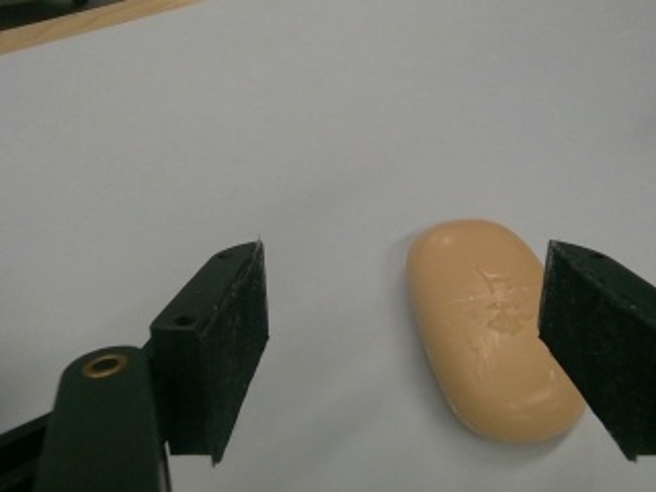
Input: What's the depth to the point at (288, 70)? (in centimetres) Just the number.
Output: 29.2
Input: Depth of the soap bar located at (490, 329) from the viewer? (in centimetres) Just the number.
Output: 15.5
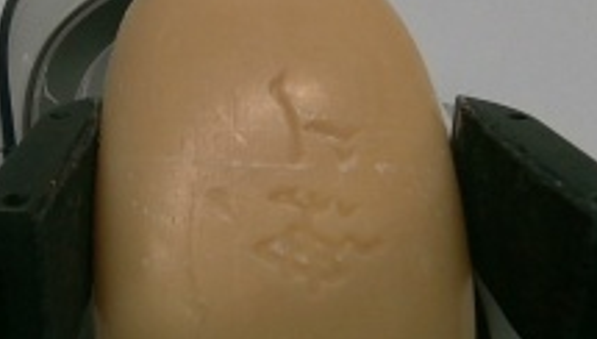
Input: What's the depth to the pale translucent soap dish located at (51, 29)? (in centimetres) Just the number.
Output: 13.2
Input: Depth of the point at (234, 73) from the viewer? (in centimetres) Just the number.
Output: 8.8
